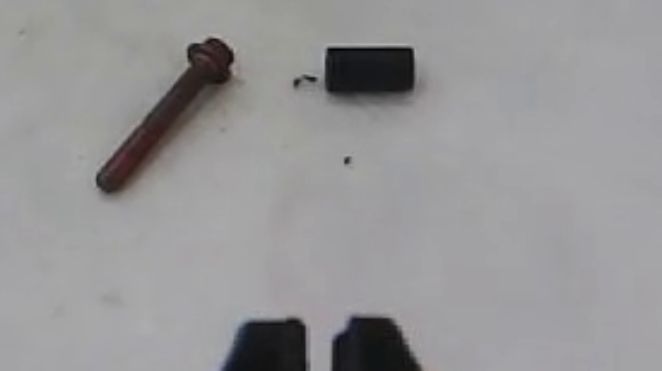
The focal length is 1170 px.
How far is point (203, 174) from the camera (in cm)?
44.3
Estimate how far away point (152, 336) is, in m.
0.399
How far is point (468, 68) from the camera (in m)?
0.485
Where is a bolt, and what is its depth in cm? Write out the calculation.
Position in the image: (169, 116)
Edge pixels: (97, 177), (227, 44)
Apparent size = √((227 - 97)² + (177 - 44)²) = 186 px
True size ≈ 7.4 cm
Distance from the camera = focal length · true size / apparent size = 1170 · 7.4 / 186 = 46.5 cm
